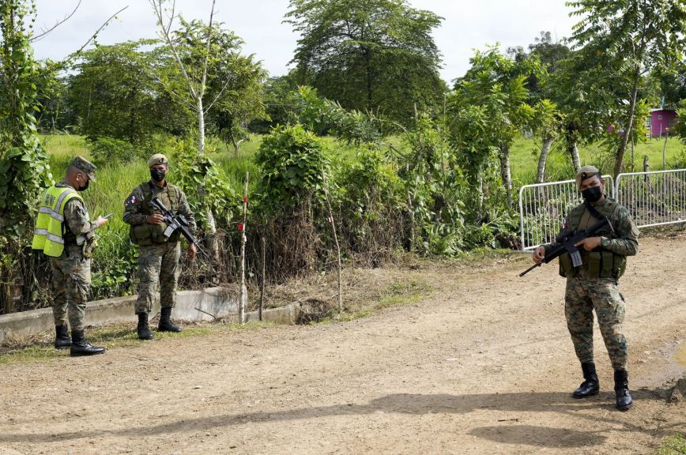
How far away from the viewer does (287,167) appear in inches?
407

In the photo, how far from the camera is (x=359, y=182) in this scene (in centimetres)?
1131

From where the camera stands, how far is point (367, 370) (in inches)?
253

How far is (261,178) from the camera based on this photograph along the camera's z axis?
10492mm

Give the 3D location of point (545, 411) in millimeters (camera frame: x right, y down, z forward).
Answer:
(1544, 1405, 5242)

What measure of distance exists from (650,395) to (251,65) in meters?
14.9

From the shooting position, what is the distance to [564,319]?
8125 millimetres

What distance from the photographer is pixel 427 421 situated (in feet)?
16.7

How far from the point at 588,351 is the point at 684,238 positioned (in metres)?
9.01

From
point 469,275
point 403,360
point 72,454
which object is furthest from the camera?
point 469,275

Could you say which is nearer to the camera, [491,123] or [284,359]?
[284,359]

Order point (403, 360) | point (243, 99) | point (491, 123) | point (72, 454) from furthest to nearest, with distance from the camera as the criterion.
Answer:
point (243, 99) → point (491, 123) → point (403, 360) → point (72, 454)

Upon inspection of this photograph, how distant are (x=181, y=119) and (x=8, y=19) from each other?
520 inches

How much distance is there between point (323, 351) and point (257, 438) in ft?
7.90

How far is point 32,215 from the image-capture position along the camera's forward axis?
8094 mm

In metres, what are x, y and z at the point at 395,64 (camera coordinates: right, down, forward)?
(2.13, -6.63, 27.95)

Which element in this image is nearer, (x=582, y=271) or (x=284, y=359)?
(x=582, y=271)

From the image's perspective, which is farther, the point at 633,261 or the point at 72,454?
the point at 633,261

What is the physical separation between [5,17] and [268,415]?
225 inches

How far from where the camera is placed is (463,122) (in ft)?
41.8

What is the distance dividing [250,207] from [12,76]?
3700 millimetres

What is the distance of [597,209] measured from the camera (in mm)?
5520

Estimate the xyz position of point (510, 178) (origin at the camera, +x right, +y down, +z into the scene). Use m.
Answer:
(3.39, -1.00, 13.96)
